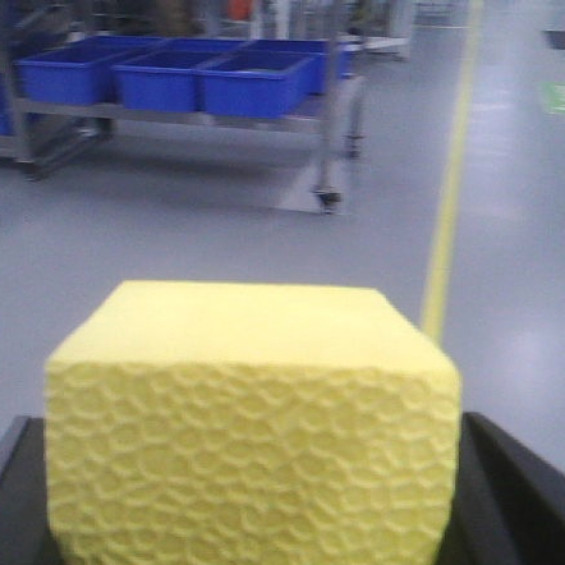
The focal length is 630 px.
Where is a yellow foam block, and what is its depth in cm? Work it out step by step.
Position in the image: (249, 408)
Opposite edges: (46, 447), (458, 447)
Span in the image = 458 − 46 = 412 px
Actual span ≈ 5.5 cm
Distance from the camera = focal length × actual span ÷ span in the image = 630 × 5.5 ÷ 412 = 8.4 cm
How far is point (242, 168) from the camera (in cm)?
301.3
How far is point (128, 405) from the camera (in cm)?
8.2
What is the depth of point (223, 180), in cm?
288.6
